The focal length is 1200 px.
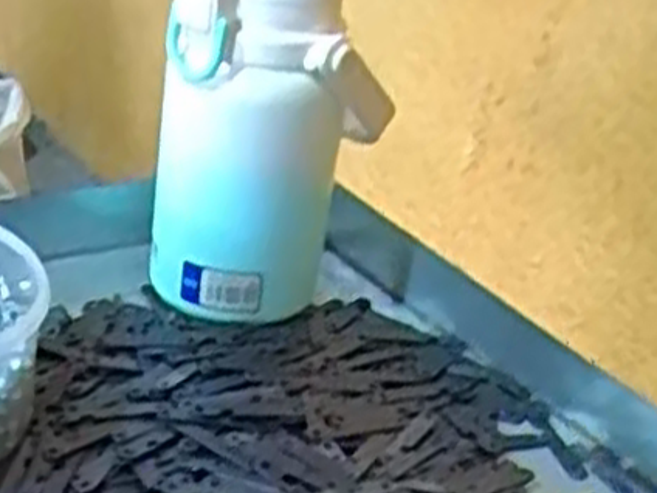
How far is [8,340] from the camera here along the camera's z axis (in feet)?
1.55

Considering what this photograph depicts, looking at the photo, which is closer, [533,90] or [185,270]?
[185,270]

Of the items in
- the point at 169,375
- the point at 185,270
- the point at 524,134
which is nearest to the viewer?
the point at 169,375

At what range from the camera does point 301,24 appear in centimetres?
57.0

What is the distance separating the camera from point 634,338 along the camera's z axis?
1549 mm

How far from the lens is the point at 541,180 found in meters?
1.64

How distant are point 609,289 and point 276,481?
44.72 inches

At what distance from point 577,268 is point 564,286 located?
1.17 inches

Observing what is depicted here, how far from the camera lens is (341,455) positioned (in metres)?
0.51

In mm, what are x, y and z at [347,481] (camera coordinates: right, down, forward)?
(8, 97, 494)

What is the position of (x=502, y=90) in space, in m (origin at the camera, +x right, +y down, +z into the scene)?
(0.241, -0.215, 1.703)

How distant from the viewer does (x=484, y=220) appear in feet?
5.62

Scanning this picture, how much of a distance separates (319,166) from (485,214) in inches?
44.05

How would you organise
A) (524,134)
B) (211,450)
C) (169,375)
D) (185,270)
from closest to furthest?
(211,450) → (169,375) → (185,270) → (524,134)

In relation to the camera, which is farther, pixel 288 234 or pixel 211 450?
pixel 288 234

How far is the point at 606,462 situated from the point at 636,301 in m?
1.01

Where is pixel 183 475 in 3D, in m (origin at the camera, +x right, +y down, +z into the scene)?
(-0.059, 0.094, 0.487)

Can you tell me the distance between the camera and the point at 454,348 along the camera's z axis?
0.63 metres

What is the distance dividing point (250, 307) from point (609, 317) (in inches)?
40.75

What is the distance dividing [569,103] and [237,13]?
3.595 ft

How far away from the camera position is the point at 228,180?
0.60m

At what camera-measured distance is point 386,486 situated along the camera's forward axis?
1.628 ft

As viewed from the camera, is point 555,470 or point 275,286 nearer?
point 555,470
